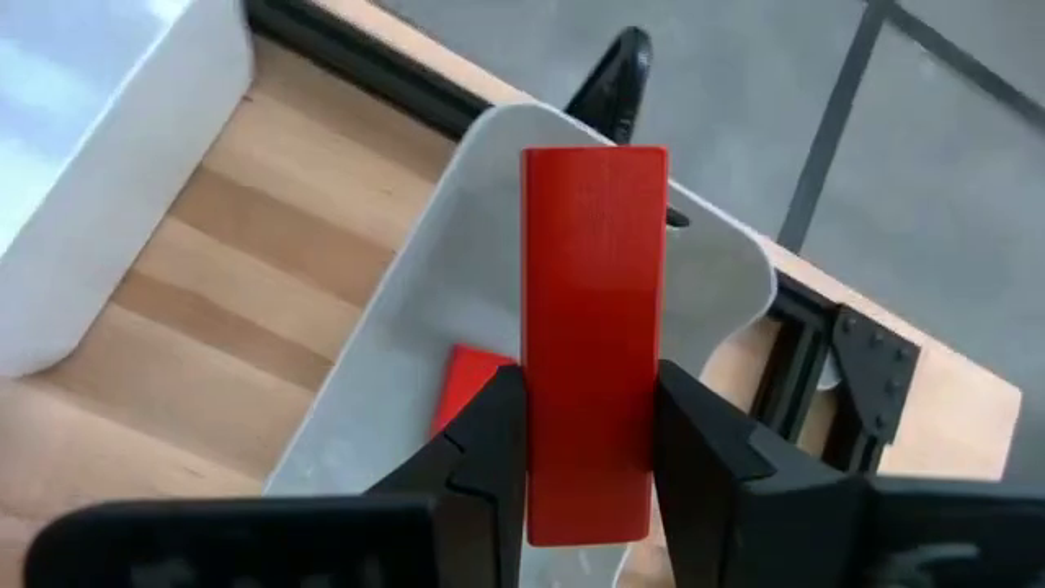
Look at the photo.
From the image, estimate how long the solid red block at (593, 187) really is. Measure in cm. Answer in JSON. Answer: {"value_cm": 7.1}
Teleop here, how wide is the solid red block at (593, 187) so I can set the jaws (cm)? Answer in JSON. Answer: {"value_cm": 2.3}
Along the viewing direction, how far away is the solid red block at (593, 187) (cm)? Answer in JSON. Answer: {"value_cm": 8.7}
